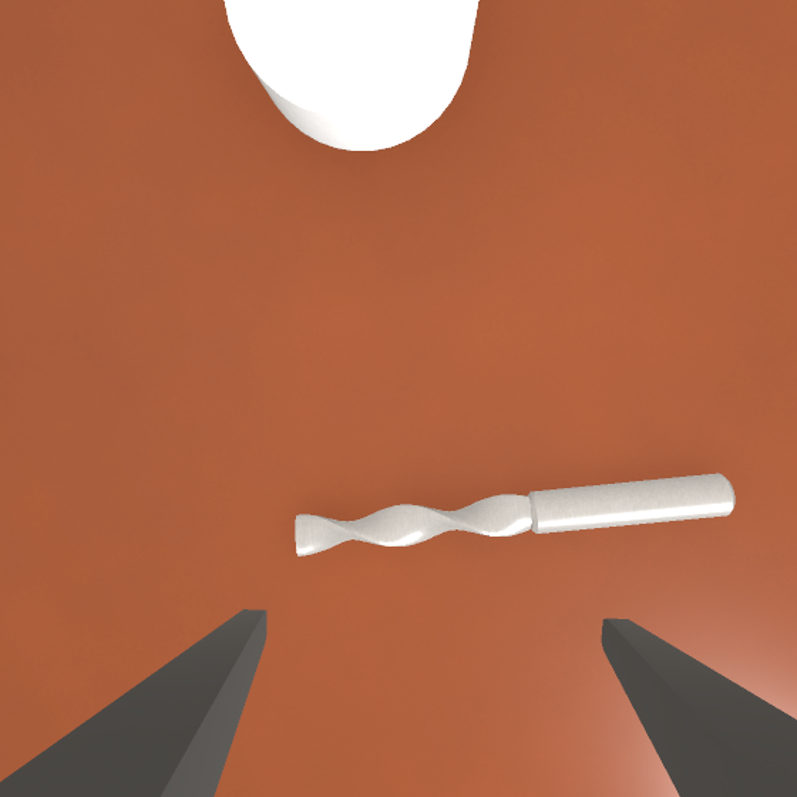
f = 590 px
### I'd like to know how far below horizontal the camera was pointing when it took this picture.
83°

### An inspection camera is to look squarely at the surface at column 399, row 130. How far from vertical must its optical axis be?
90°

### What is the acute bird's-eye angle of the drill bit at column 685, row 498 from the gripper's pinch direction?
8°

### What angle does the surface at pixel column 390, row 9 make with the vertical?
90°

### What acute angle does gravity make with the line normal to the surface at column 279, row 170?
0°

